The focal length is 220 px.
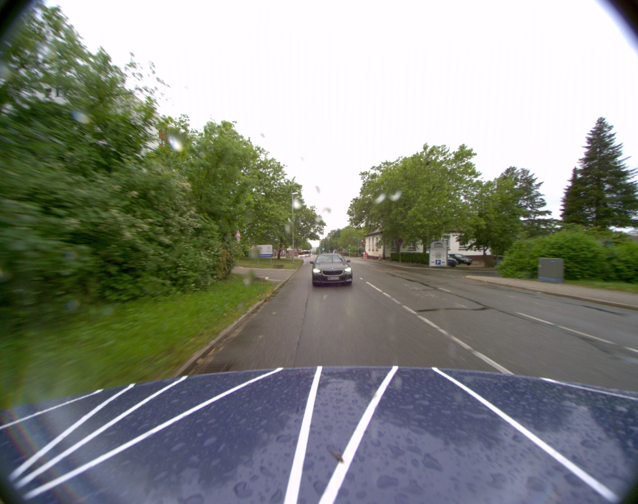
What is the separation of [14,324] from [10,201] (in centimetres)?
188

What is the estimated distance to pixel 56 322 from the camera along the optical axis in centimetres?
362

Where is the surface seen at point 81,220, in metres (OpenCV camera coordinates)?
(-4.68, -0.66, 4.40)

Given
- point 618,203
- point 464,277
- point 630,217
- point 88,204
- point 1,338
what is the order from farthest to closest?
1. point 618,203
2. point 630,217
3. point 464,277
4. point 88,204
5. point 1,338

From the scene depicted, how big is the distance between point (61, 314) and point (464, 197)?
2674cm

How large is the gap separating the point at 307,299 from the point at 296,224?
32580 mm

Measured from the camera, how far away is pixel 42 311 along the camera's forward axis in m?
3.84

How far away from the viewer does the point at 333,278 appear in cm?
1072

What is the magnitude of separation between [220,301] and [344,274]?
6.01 m

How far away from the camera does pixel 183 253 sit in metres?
6.92

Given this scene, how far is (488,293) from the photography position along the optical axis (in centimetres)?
871

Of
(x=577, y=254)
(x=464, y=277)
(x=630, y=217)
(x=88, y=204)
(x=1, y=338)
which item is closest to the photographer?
(x=1, y=338)

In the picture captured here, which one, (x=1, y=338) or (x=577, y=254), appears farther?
(x=577, y=254)

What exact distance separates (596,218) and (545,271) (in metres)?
30.9

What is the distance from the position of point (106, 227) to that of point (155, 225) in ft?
5.61

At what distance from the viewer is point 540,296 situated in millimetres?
8094

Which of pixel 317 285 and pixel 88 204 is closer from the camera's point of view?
pixel 88 204

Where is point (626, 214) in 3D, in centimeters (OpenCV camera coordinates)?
(3643, -480, 2667)

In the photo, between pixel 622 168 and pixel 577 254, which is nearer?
pixel 577 254

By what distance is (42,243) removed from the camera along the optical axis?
3.54 metres

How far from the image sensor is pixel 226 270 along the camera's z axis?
1018 cm

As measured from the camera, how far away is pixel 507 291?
9120mm

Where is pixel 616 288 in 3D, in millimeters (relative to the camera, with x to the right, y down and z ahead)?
(10983, 1245, 8306)
